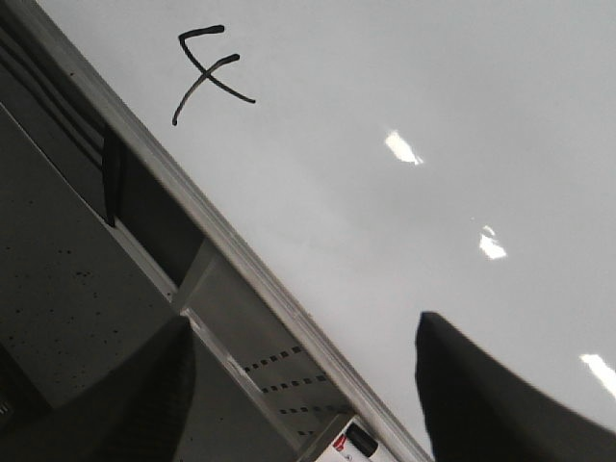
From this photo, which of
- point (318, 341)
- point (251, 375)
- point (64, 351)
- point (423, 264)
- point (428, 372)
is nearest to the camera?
point (428, 372)

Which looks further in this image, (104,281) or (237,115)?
(104,281)

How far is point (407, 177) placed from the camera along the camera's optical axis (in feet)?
0.964

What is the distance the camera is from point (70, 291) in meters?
1.061

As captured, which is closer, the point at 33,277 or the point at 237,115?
the point at 237,115

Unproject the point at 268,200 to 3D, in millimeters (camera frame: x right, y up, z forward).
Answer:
(-31, 14, 328)

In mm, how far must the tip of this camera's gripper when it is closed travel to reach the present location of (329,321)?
220

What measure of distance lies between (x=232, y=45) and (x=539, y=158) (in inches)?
7.97

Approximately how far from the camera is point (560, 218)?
0.887ft

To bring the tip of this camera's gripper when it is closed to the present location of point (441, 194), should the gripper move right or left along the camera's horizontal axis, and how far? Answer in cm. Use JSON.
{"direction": "right", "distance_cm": 7.9}

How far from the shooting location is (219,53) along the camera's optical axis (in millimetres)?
316

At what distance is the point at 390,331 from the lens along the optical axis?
1.051 feet

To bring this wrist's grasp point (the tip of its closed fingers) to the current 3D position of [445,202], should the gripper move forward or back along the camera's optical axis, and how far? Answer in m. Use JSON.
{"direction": "forward", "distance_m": 0.173}

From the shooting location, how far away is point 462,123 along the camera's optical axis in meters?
0.276

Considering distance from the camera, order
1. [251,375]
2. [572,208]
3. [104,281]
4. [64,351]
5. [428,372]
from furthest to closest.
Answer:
1. [104,281]
2. [64,351]
3. [251,375]
4. [572,208]
5. [428,372]

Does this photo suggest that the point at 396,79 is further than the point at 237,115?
No

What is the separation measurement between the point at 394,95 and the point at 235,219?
140 millimetres

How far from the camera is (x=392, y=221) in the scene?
30.3 cm

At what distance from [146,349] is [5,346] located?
109.0cm

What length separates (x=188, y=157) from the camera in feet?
1.115

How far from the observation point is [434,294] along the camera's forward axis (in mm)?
305

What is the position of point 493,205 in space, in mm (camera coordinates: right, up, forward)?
(108, 9, 281)

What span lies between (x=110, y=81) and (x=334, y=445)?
37.3cm

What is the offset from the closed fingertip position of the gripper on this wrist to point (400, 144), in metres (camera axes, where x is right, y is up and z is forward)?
(0.054, 0.079, 0.173)

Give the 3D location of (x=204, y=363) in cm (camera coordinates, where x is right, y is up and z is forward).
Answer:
(-24.9, -33.0, 109.7)

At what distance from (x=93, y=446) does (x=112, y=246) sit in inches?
45.35

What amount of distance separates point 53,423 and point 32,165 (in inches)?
48.84
